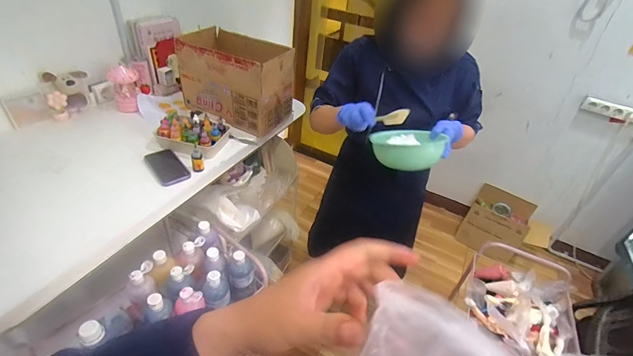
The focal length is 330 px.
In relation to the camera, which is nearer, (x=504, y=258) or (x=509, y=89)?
(x=509, y=89)

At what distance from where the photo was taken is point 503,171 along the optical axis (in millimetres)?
1743

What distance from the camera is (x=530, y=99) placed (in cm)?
153.0

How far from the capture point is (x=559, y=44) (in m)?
1.373

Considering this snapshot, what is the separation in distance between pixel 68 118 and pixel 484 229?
1872 millimetres

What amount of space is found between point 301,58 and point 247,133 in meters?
1.305

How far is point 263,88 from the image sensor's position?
958 mm

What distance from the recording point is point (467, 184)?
72.23 inches

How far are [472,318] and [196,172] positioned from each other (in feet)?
2.737

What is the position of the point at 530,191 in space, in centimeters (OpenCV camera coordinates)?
(113.1, 7.3, 172.5)

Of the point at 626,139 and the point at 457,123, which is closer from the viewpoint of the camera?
the point at 457,123

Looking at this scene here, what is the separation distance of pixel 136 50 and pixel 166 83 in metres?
0.139

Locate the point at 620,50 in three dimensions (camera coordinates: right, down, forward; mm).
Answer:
(1219, -512, 1305)

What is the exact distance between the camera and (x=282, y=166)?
1289mm

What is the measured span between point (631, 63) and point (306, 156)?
6.023 ft

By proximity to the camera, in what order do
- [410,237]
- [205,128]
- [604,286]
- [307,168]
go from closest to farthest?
[205,128]
[410,237]
[604,286]
[307,168]

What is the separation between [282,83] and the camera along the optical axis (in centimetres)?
100.3

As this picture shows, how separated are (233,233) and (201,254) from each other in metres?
0.205

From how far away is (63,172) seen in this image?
0.880 m

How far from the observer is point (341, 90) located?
961mm

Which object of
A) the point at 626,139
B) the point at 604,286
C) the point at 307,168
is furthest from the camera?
the point at 307,168

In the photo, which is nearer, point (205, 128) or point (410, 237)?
point (205, 128)

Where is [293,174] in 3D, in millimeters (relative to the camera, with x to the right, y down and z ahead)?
(-95, -13, 1313)
